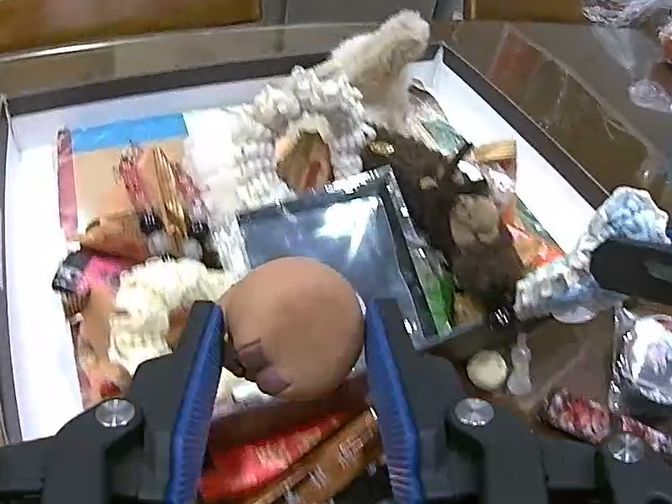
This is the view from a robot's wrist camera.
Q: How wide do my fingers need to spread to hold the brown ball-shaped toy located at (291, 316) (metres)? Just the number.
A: 0.030
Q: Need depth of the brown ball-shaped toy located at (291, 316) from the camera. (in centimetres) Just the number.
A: 10.8
